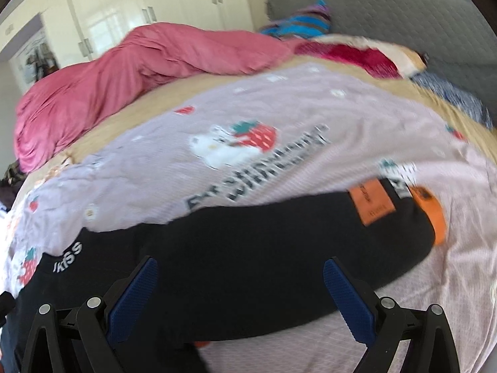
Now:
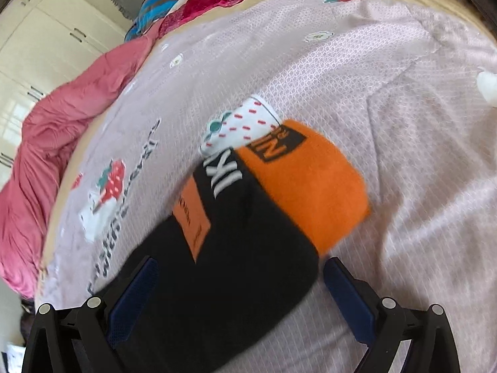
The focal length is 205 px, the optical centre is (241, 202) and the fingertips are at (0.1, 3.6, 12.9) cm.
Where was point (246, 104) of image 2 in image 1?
[407, 165]
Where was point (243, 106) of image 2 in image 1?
[408, 166]
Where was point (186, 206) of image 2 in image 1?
[367, 192]
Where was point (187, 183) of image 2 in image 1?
[370, 181]
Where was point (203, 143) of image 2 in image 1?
[381, 168]
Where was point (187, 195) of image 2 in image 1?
[371, 187]
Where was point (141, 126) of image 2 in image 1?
[298, 117]
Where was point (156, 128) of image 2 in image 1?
[324, 130]
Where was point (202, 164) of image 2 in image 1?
[387, 179]
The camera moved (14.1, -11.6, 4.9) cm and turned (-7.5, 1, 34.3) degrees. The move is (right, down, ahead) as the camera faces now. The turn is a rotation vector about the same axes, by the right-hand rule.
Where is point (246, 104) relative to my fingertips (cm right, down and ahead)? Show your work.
Same point in image 1: (407, 165)
Lens distortion: too large to triangulate
Depth by eye ≈ 14.7 cm
Right of the camera ≈ 0.4 cm
Down from the camera ≈ -7.6 cm
Offset = (right, down, depth) − fingertips = (0.4, -7.6, 14.7) − (0.1, 3.6, 12.9) = (0.3, -11.2, 1.8) cm
Is that point where the fingertips would close? no
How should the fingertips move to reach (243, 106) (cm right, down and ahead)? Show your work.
Same point in image 1: (408, 166)
Lens distortion: too large to triangulate
Depth by eye ≈ 14.8 cm
Right of the camera ≈ 0.2 cm
Down from the camera ≈ -7.4 cm
Offset = (right, down, depth) − fingertips = (0.2, -7.4, 14.8) − (0.1, 3.6, 12.9) = (0.1, -11.0, 1.9) cm
Is that point where the fingertips would close? no
